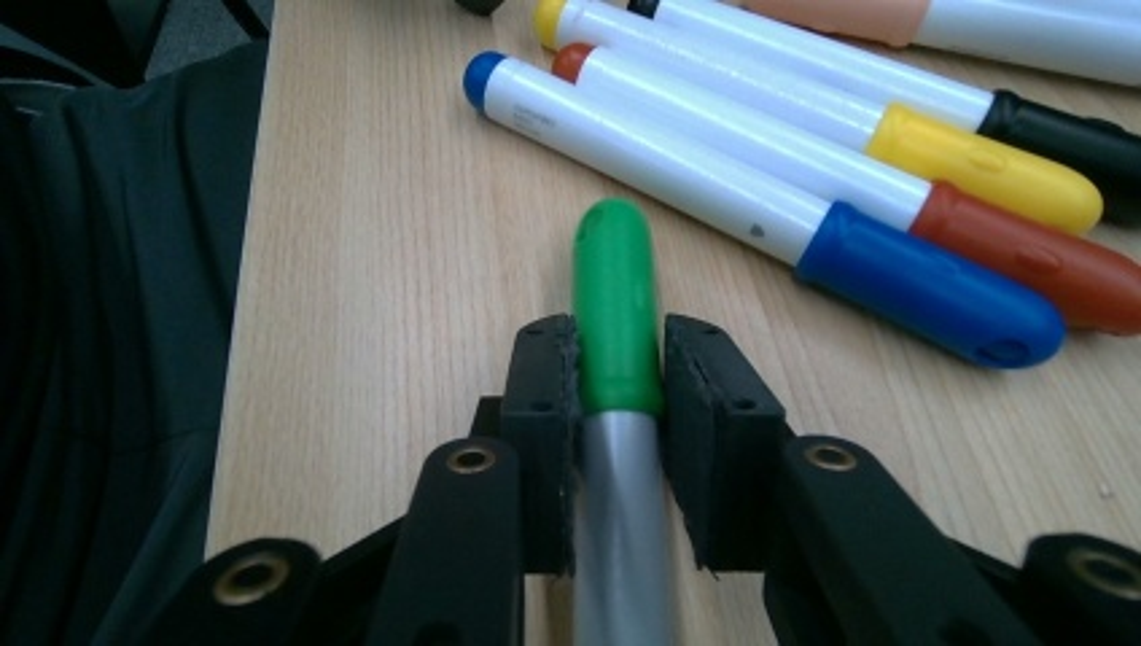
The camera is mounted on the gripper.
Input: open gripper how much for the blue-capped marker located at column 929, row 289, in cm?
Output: 1.4
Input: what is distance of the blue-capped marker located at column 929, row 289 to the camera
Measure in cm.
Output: 11.0
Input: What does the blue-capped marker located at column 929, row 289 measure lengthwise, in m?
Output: 0.135
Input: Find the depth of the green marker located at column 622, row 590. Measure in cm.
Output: 7.4
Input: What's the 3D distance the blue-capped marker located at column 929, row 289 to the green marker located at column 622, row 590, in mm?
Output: 82
